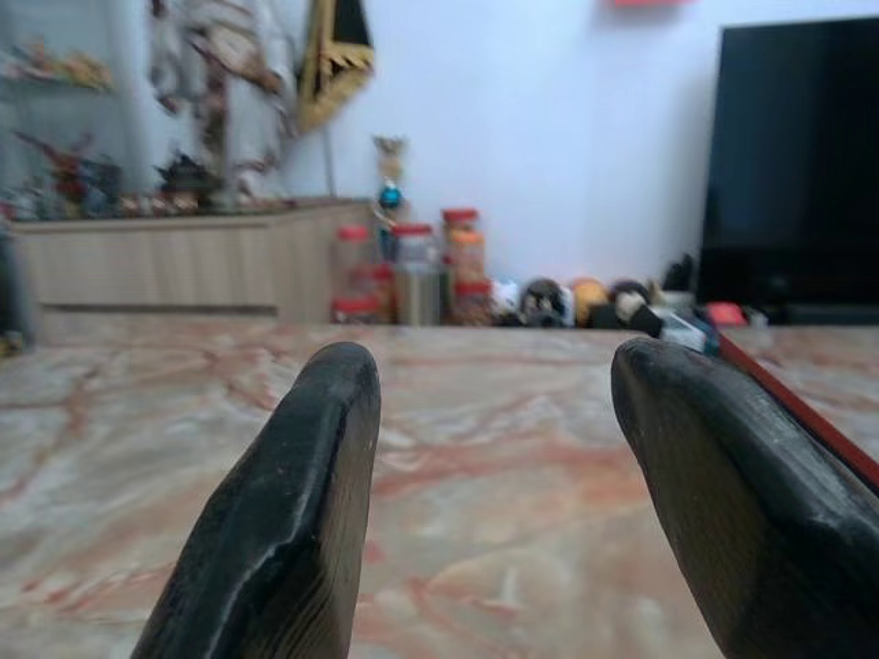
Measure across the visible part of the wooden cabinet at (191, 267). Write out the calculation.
Actual span ~ 57.5 cm
Endpoints: (28, 278), (329, 259)
Apparent span = sqrt((329 - 28)**2 + (278 - 259)**2) = 302 px
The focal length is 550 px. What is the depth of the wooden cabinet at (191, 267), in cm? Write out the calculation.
Depth = focal length * actual span / apparent span = 550 * 57.5 / 302 = 104.7 cm
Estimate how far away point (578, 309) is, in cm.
131.3
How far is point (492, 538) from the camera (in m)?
0.337
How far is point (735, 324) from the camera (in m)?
1.100
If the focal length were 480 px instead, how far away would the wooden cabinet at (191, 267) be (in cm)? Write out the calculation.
Depth = focal length * actual span / apparent span = 480 * 57.5 / 302 = 91.4 cm
